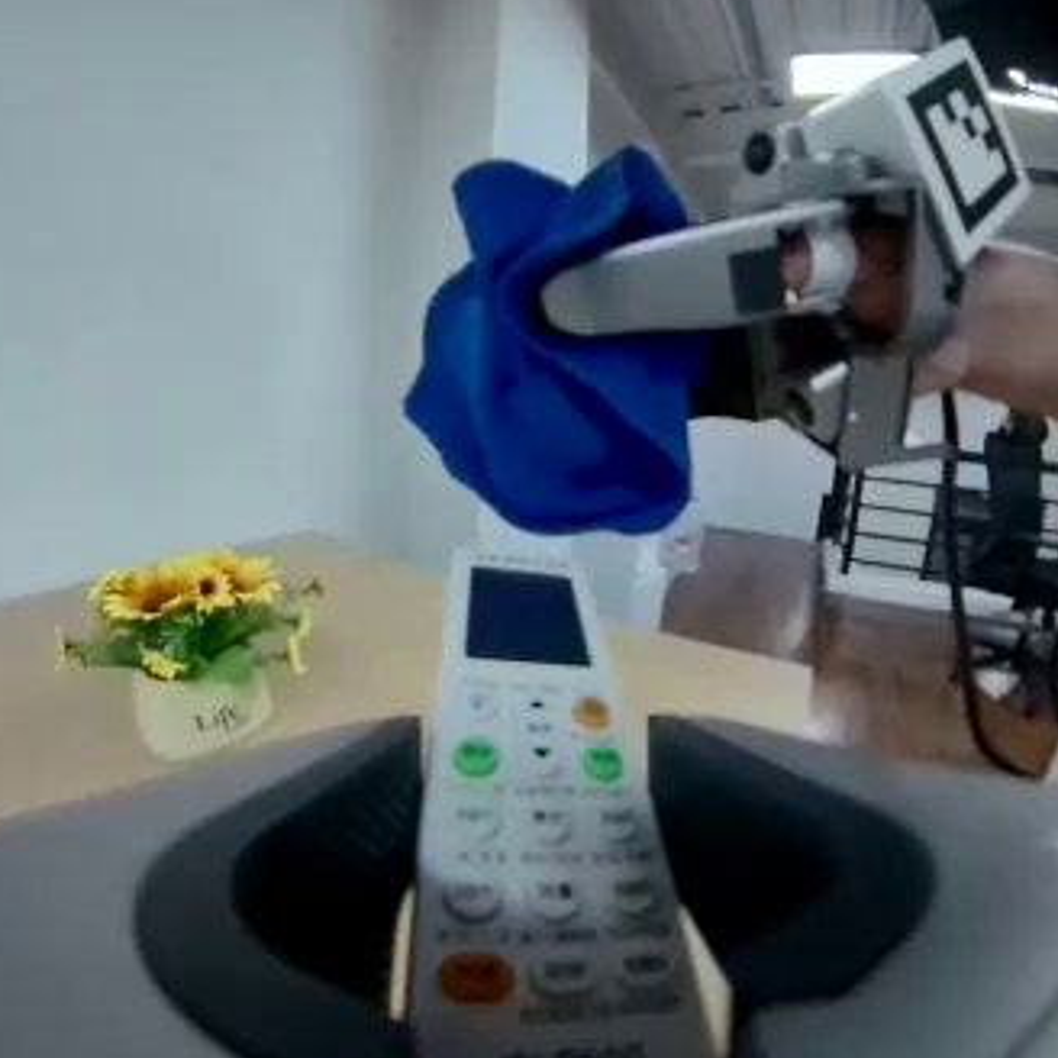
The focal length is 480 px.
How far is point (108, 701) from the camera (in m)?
0.394
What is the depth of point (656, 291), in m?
0.128
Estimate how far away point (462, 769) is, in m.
0.102
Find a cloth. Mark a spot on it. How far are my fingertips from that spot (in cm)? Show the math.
Where the fingertips would meet: pixel (533, 709), depth ≈ 11.0 cm
Cloth: pixel (553, 379), depth ≈ 14.7 cm
Ahead = object depth - fingertip depth = 14.7 - 11.0 = 3.7 cm
Right of the fingertips ≈ 0.8 cm
Down from the fingertips ≈ -8.7 cm
Straight-line distance = √(ahead² + right² + down²) = √(3.7² + 0.8² + (-8.7)²) = 9.5 cm
